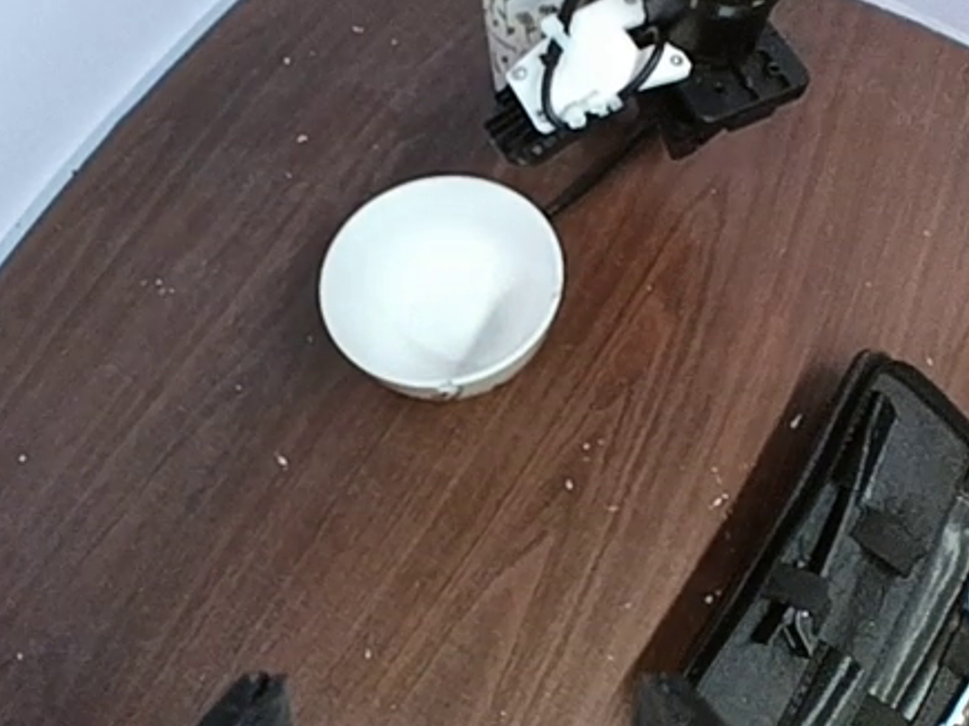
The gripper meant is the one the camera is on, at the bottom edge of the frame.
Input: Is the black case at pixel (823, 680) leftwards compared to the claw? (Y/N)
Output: N.
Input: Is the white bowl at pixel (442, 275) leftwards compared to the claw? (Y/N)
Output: Y.
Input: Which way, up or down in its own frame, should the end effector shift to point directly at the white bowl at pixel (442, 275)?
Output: down
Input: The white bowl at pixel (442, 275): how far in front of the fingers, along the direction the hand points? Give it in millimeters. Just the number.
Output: 321
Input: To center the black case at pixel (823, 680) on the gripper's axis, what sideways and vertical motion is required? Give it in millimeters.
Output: right 168, down 182
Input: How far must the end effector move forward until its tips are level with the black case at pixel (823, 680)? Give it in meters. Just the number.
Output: 0.136
